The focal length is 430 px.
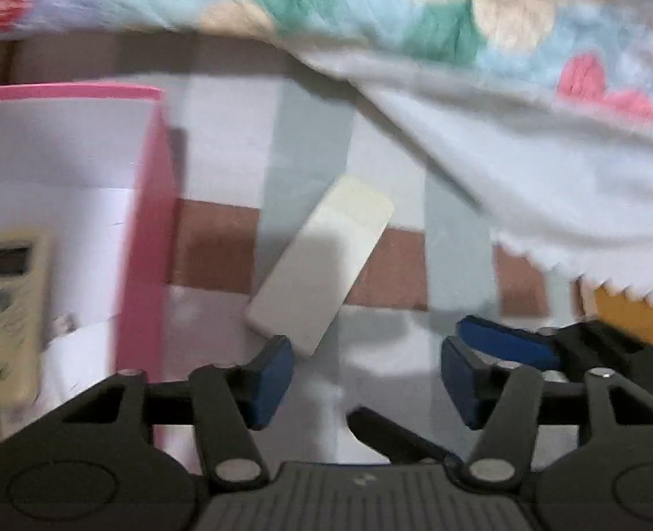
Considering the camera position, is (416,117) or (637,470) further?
(416,117)

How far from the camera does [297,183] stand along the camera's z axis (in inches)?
12.82

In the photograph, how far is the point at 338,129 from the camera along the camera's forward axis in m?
0.323

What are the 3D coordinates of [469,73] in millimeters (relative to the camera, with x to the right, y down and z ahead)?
(91, -125, 252)

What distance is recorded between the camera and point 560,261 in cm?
34.7

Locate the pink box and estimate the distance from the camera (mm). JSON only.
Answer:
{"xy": [148, 246], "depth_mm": 215}

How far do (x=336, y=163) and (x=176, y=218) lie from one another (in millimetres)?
128

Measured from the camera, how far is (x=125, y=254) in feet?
0.582

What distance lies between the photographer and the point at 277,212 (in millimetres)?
320

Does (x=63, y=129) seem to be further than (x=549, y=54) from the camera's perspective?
No

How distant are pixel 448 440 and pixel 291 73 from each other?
0.947ft

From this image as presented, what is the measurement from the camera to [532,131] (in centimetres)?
30.6

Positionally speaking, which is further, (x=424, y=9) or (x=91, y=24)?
(x=424, y=9)

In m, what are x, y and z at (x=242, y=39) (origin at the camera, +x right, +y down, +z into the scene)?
(-0.062, -0.159, 0.276)

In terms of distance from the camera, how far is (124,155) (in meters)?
0.244

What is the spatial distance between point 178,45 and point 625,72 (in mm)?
323

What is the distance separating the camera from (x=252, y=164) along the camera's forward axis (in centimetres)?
31.5

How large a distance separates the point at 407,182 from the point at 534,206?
0.106 metres
